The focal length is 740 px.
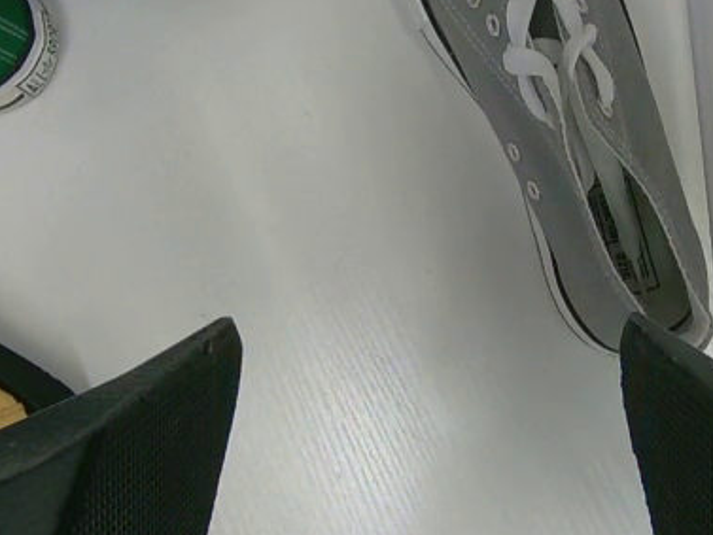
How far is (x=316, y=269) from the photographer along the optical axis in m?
0.35

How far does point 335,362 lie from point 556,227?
0.12 m

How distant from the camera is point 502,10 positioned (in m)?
0.27

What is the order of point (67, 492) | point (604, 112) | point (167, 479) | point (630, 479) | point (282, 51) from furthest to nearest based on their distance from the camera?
point (282, 51) → point (630, 479) → point (604, 112) → point (167, 479) → point (67, 492)

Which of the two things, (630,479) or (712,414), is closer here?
(712,414)

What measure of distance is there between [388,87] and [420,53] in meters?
0.02

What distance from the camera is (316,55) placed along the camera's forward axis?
35.1 centimetres

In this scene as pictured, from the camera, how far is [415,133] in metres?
0.34

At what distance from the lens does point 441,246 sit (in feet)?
1.11

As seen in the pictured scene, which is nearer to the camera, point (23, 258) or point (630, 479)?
point (630, 479)

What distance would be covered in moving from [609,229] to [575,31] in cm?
7.4

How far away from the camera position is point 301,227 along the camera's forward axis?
0.35 m

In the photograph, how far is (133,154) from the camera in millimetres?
363

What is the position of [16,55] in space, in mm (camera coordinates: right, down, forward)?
(-152, -95, 343)

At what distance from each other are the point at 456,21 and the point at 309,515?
0.23 meters

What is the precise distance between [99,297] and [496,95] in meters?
0.21

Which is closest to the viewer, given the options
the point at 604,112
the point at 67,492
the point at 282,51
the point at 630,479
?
the point at 67,492

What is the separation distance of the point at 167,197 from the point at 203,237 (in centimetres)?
2.6

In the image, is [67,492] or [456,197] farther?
[456,197]

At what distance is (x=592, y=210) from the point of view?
0.27 metres

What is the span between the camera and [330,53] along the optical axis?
35.0cm

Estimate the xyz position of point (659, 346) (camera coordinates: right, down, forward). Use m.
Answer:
(0.050, 0.013, 0.119)

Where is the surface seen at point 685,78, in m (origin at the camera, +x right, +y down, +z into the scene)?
(0.151, -0.087, 0.324)
